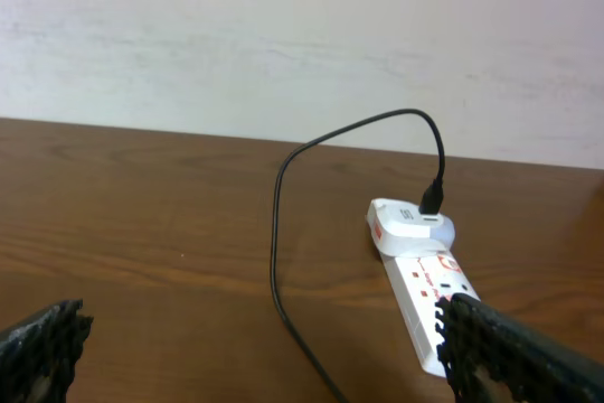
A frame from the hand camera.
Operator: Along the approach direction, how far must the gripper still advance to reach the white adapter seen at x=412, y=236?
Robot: 20.9 cm
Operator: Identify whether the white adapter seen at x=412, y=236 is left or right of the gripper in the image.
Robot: right
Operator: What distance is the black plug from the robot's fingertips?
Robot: 29.7 cm
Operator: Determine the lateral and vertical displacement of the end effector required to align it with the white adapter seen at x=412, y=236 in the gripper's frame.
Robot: right by 14.0 cm, down by 9.3 cm
